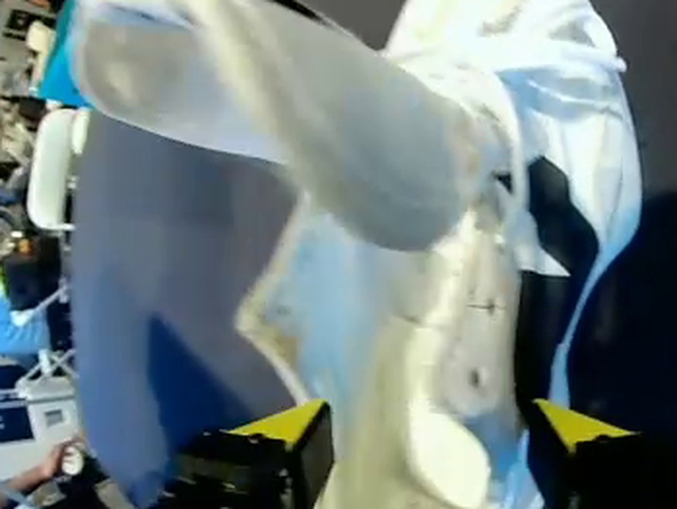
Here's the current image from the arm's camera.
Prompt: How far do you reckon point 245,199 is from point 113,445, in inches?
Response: 22.5 inches

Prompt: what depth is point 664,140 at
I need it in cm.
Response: 13.0 centimeters

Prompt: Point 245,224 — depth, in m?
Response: 0.303 meters

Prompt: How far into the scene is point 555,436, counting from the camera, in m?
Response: 0.079 meters

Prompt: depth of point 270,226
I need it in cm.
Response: 28.3 centimeters

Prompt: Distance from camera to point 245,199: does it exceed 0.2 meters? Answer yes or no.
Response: Yes

